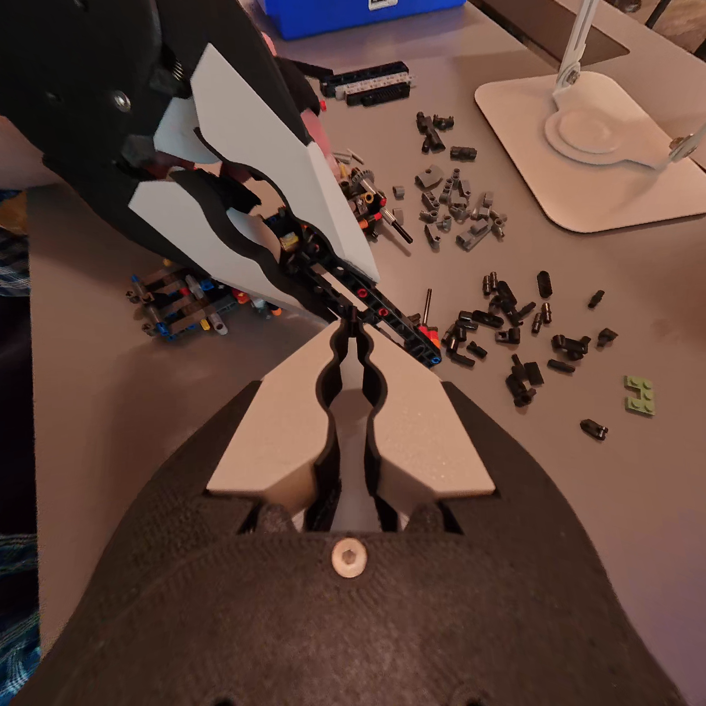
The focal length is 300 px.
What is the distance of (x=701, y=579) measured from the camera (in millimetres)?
161

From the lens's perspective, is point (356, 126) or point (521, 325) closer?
point (521, 325)

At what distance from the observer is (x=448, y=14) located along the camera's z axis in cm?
40.8

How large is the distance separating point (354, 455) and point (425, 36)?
1.719 feet

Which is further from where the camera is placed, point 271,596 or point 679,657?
point 679,657

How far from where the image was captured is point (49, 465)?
18.2cm

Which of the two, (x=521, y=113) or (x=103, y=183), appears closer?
(x=103, y=183)

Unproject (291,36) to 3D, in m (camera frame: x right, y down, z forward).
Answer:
(-0.078, -0.400, 0.375)

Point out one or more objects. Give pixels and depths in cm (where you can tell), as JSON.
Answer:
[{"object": "beam block", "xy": [366, 84], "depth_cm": 33.1}, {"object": "small black pin", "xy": [351, 311]}, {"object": "blue bin", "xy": [343, 15], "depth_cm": 37.6}, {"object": "green plate", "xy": [642, 397], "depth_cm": 19.7}, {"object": "built sub-assembly", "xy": [183, 305], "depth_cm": 21.5}]

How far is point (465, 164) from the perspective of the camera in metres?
0.291

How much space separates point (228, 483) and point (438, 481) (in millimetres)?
46

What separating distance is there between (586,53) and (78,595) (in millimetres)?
700

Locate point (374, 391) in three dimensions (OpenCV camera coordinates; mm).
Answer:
(8, 13, 104)

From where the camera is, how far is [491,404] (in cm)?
19.9

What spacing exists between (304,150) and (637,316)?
26.5 cm

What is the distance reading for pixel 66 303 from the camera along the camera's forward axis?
22.7cm

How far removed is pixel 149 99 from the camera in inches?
4.20

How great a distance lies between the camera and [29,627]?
198 millimetres
